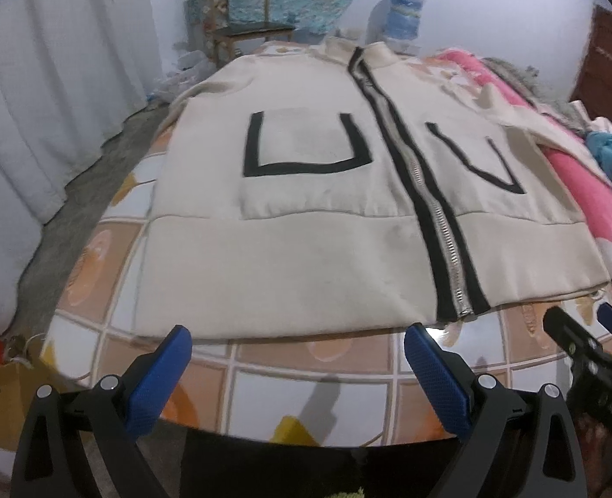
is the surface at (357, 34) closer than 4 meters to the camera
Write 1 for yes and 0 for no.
1
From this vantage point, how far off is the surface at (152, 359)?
0.077 meters
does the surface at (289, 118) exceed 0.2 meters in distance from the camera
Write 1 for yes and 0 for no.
1
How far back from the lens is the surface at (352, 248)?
0.208 meters
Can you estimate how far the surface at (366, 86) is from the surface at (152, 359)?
0.467 meters
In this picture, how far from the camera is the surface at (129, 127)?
1.204 meters
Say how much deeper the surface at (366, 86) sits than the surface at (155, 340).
0.238 meters
